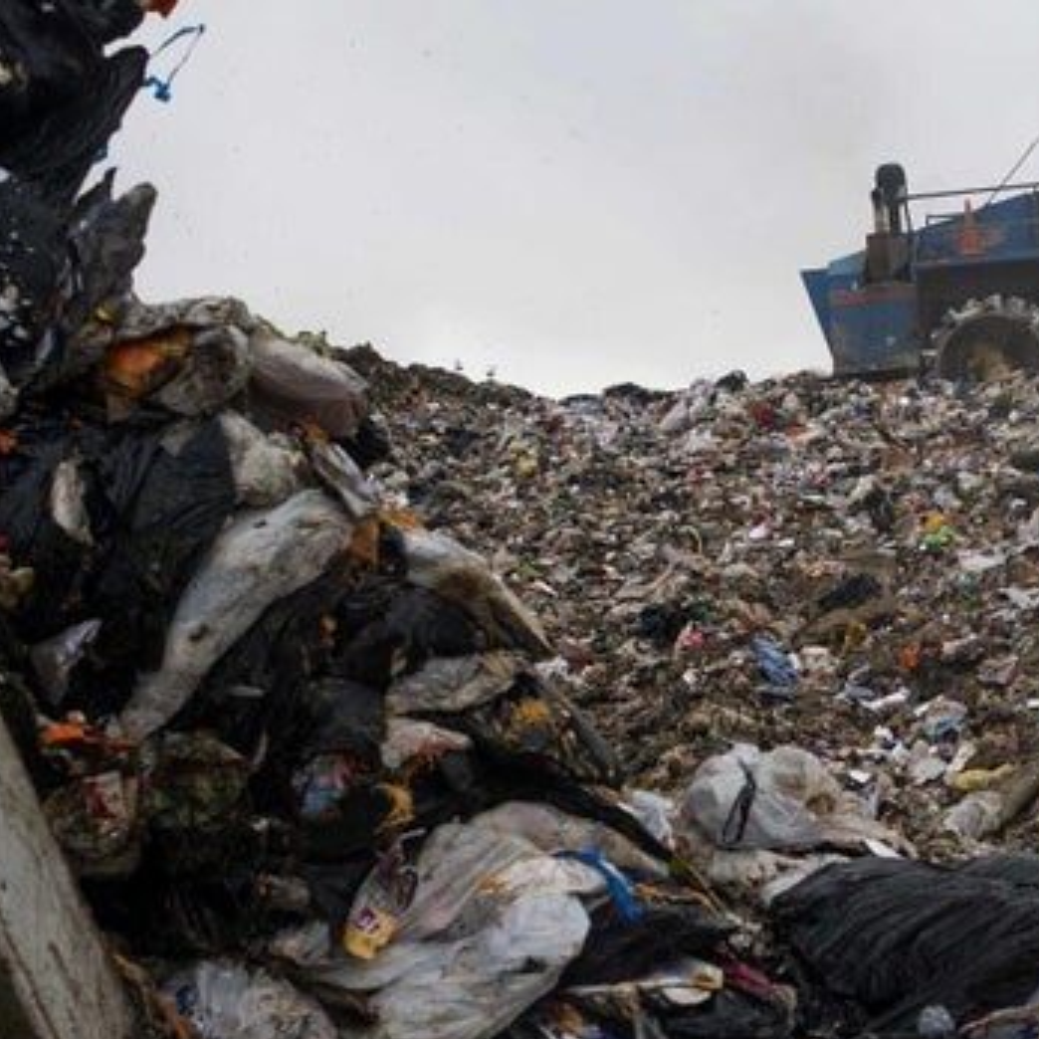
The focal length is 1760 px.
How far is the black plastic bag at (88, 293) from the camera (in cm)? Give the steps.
Edges: (112, 169), (59, 383)
Real size ≈ 38.8 cm
Size in the image = √((112 − 59)² + (383 − 169)²) = 220 px
Distance = focal length × real size ÷ size in the image = 1760 × 38.8 ÷ 220 = 310.4 cm
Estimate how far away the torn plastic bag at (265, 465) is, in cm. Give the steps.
Edges: (241, 415), (242, 507)
Real size ≈ 16.0 cm
Size in the image = √((242 − 241)² + (507 − 415)²) = 92 px
Distance = focal length × real size ÷ size in the image = 1760 × 16.0 ÷ 92 = 306.1 cm
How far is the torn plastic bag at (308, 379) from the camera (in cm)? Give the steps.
Edges: (246, 353), (368, 415)
Real size ≈ 26.3 cm
Size in the image = √((368 − 246)² + (415 − 353)²) = 137 px
Distance = focal length × real size ÷ size in the image = 1760 × 26.3 ÷ 137 = 337.9 cm
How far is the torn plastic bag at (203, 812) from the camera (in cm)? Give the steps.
Edges: (192, 732), (192, 875)
Real size ≈ 23.1 cm
Size in the image = 875 − 732 = 143 px
Distance = focal length × real size ÷ size in the image = 1760 × 23.1 ÷ 143 = 284.3 cm
